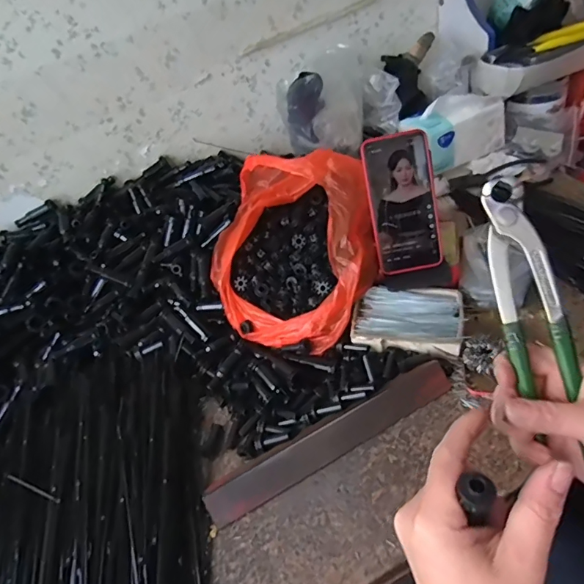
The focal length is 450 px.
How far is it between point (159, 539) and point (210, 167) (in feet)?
1.79

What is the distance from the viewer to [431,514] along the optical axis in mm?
236

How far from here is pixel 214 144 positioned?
796mm

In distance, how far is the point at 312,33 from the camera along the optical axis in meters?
0.76

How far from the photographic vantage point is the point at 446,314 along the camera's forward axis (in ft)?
1.79

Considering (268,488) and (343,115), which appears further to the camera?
(343,115)

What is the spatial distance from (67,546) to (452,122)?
74.5cm

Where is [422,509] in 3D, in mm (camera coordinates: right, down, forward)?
(69, 115, 239)

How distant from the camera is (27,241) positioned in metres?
0.72

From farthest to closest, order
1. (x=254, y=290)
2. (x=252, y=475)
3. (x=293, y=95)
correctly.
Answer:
1. (x=293, y=95)
2. (x=254, y=290)
3. (x=252, y=475)

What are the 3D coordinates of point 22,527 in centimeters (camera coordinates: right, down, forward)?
(-26.9, 23.6, 45.3)

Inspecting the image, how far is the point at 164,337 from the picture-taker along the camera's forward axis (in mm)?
609

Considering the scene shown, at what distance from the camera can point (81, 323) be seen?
2.169 ft

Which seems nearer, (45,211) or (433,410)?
(433,410)

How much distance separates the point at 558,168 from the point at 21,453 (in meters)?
0.87

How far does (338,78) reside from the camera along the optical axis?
704 millimetres

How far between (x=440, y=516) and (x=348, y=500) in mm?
229

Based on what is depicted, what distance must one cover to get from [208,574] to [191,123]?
64.9cm

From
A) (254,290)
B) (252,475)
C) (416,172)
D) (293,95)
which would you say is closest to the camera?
(252,475)

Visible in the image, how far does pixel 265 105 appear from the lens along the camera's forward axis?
80.1 centimetres

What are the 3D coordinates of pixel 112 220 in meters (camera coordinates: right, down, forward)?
(-0.282, -0.112, 0.713)

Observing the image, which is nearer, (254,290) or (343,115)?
(254,290)

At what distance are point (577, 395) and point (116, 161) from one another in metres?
0.72
